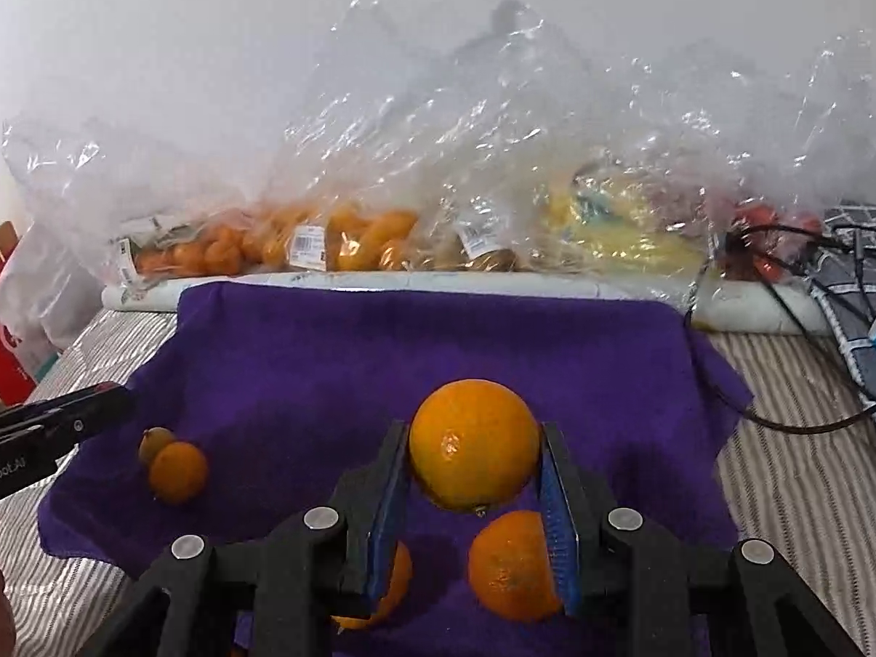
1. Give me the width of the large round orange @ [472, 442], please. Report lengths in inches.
1.2
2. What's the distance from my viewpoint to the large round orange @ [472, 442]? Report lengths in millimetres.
97
